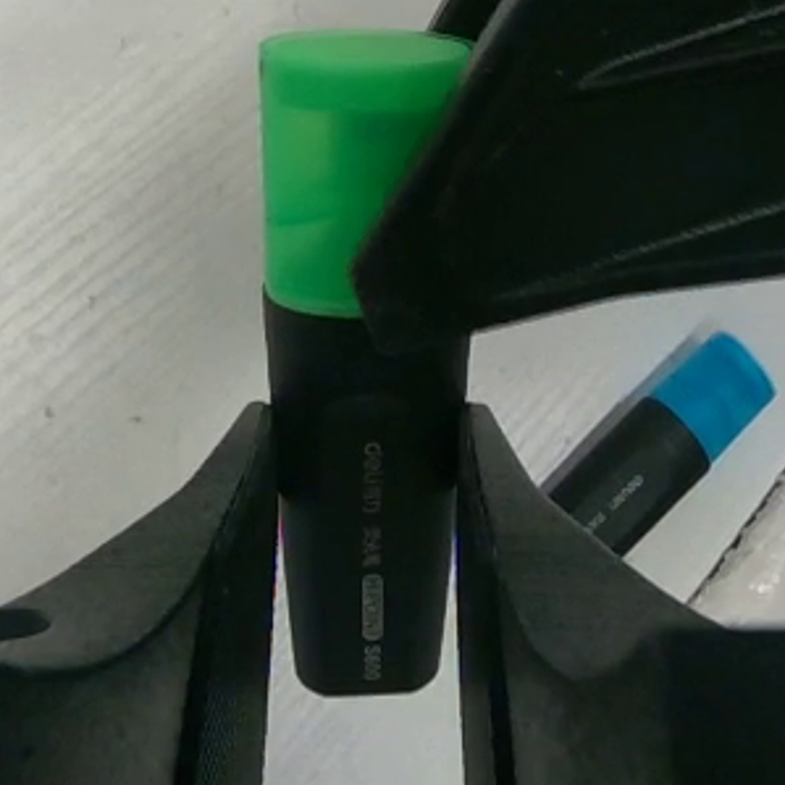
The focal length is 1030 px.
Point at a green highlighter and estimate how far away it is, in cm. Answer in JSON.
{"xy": [355, 98], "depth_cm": 12.0}
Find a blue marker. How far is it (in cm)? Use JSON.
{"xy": [681, 426], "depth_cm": 28.2}
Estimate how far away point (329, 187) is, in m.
0.12
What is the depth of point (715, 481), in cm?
29.7
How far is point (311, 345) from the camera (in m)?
0.13
